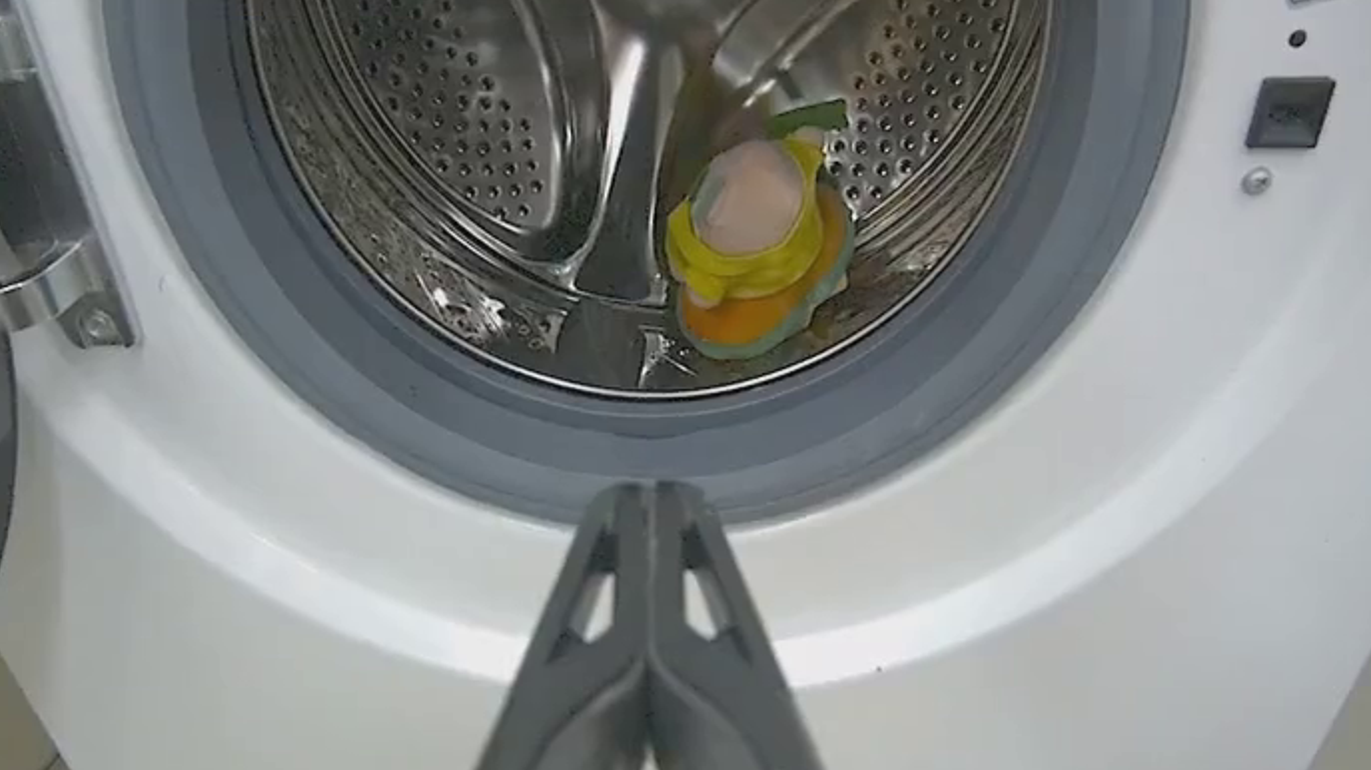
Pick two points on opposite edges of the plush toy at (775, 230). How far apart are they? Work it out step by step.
Actual size: about 12.2 cm
Endpoints: (666, 235), (848, 227)
Size in the image = sqrt((848 - 666)^2 + (235 - 227)^2) = 182 px
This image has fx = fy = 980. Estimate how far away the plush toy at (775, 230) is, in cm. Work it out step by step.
Distance from the camera = focal length * actual size / size in the image = 980 * 12.2 / 182 = 65.7 cm
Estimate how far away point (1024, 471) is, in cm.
38.4
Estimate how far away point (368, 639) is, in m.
0.427
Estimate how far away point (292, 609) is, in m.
0.418
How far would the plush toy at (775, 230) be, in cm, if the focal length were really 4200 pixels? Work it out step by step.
Distance from the camera = focal length * actual size / size in the image = 4200 * 12.2 / 182 = 281.5 cm
